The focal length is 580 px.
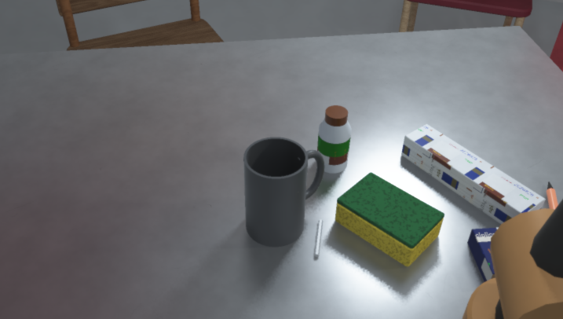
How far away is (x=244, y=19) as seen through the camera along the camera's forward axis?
9.302 feet

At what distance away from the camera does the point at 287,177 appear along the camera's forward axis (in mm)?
632

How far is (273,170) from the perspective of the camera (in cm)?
71.6

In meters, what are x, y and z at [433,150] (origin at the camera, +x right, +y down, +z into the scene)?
(0.207, -0.012, 0.792)

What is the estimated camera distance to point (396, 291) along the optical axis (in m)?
0.656

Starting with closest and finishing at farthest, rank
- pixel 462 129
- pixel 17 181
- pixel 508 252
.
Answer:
1. pixel 508 252
2. pixel 17 181
3. pixel 462 129

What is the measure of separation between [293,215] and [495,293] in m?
0.234

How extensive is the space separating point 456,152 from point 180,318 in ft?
1.394

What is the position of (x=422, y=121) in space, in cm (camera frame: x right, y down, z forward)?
(22.0, -5.9, 90.2)

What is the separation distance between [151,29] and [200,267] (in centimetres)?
127.0

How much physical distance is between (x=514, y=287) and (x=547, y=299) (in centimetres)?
3.7

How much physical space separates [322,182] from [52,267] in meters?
0.357

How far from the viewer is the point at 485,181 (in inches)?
29.38

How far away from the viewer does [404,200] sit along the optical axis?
2.336 feet

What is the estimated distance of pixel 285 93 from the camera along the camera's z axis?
955 millimetres

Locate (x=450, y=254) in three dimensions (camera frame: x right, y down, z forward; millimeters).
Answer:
(203, 115, 698)

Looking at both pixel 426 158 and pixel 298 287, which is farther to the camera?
pixel 426 158

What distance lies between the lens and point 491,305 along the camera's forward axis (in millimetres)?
602

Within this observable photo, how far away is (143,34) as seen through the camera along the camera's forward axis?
1763mm

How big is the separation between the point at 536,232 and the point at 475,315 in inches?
4.46

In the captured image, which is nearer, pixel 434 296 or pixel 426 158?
pixel 434 296

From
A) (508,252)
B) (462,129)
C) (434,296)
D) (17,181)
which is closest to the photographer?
(508,252)

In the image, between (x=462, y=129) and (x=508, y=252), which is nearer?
(x=508, y=252)
